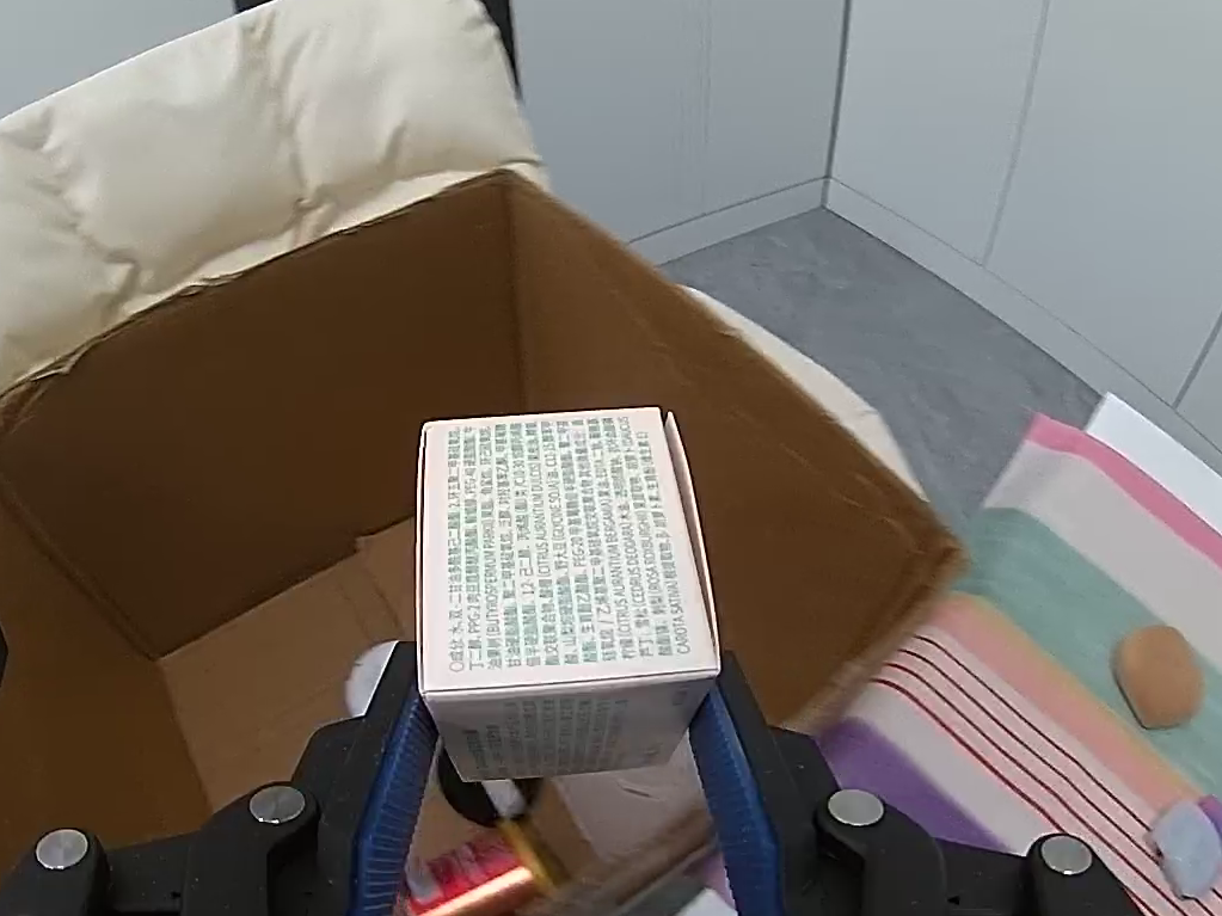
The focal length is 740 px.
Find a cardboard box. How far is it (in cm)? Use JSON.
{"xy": [569, 632], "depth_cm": 10.1}
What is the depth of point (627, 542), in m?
0.110
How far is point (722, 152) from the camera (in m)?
1.280
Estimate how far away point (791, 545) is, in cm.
27.8
